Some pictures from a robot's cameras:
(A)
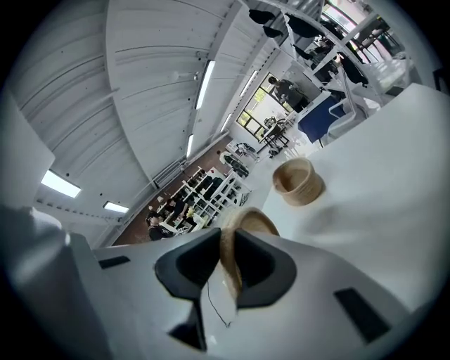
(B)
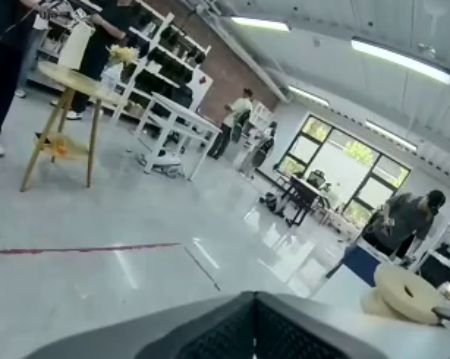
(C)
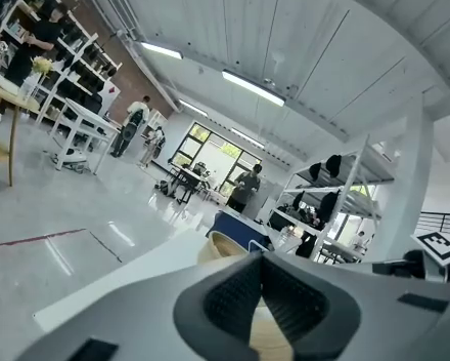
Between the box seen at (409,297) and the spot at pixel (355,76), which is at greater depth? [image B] The spot at pixel (355,76)
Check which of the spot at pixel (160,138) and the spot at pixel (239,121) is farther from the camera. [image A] The spot at pixel (239,121)
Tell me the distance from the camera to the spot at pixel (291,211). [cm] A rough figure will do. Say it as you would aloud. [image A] Thirty-two centimetres
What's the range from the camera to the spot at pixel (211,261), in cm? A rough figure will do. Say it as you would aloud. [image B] One hundred sixty-two centimetres
